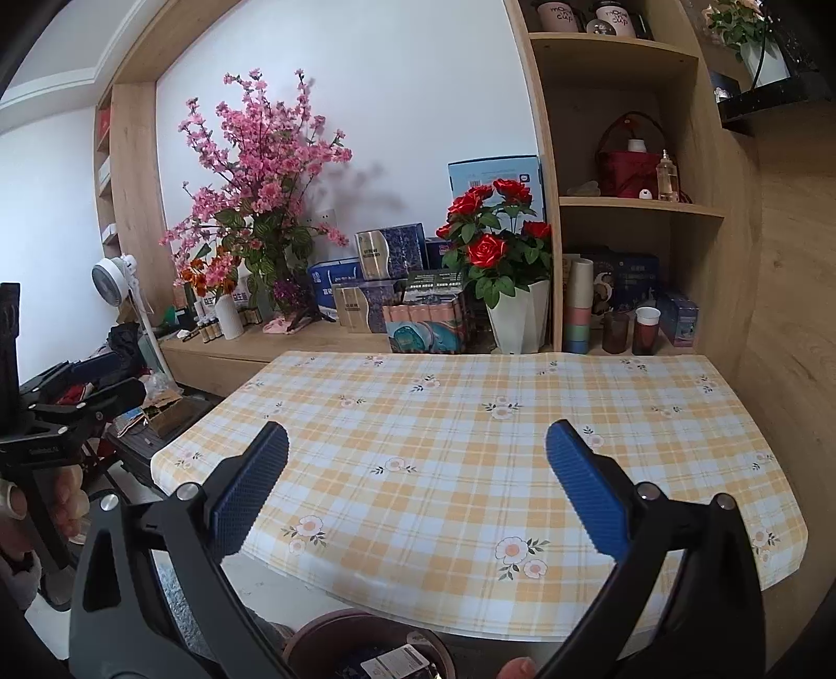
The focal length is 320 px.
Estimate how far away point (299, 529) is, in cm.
36.3
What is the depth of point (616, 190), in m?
0.663
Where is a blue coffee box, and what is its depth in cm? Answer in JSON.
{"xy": [390, 253], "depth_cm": 95.9}
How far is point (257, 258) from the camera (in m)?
1.148
